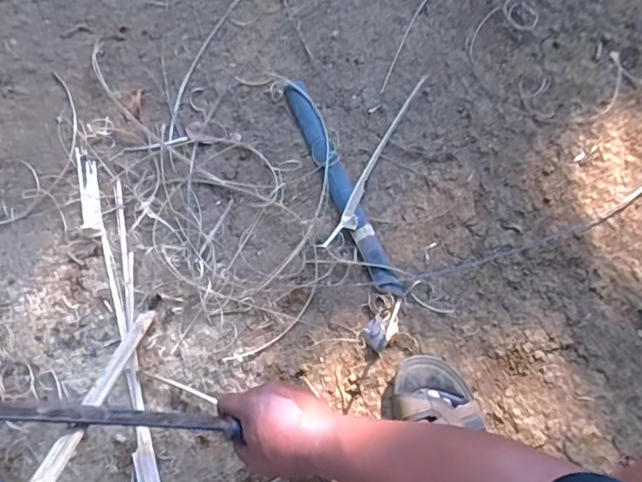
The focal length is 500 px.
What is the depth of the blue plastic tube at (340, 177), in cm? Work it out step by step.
Opposite edges: (291, 86), (392, 295)
Real span ≈ 35.1 cm
Apparent span = √((392 - 291)² + (295 - 86)²) = 232 px
Distance = focal length × real span / apparent span = 500 × 35.1 / 232 = 75.6 cm
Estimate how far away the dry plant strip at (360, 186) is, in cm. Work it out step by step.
Opposite edges: (428, 73), (327, 246)
Real span ≈ 30.5 cm
Apparent span = √((428 - 327)² + (246 - 73)²) = 200 px
Distance = focal length × real span / apparent span = 500 × 30.5 / 200 = 76.2 cm
